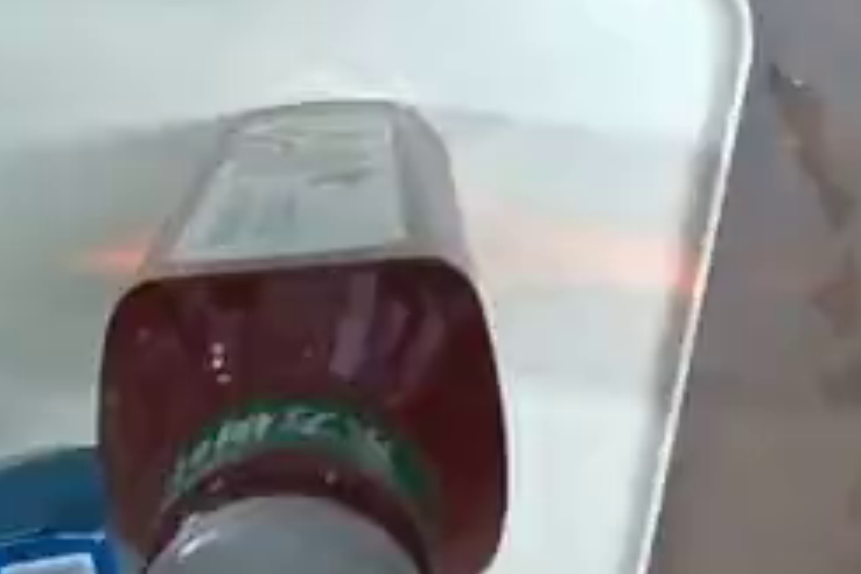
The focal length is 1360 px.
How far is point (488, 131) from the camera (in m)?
0.399
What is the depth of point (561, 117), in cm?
39.8
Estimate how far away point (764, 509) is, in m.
0.434
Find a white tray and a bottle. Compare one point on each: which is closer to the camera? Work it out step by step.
White tray: pixel (40, 15), depth ≈ 38.8 cm
Bottle: pixel (302, 442), depth ≈ 19.7 cm
Comparison: 19.7 < 38.8
Closer to the camera: bottle
